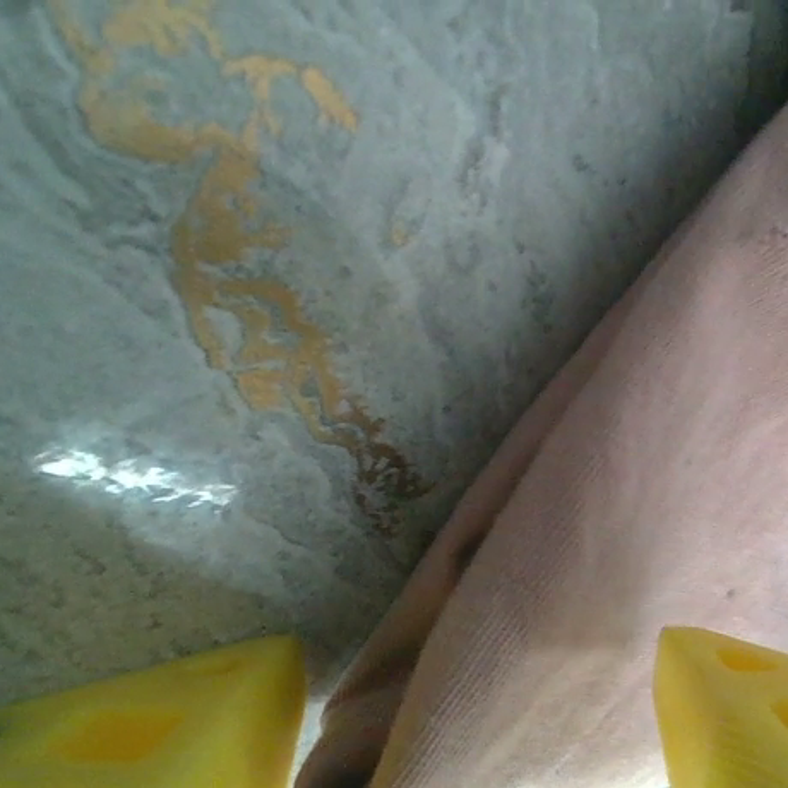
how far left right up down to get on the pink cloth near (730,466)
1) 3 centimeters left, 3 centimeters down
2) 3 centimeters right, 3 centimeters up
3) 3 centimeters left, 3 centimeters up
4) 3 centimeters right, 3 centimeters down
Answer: 2
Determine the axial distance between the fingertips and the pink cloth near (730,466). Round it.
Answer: 1 centimeter
